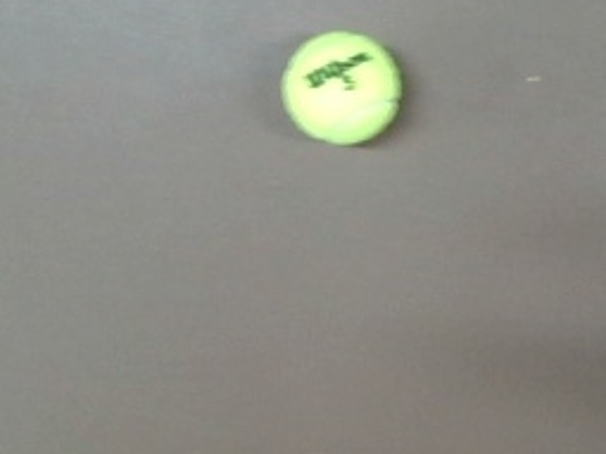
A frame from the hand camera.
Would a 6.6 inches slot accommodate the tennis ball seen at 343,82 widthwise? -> yes
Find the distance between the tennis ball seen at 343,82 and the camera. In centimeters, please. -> approx. 54.4 centimeters
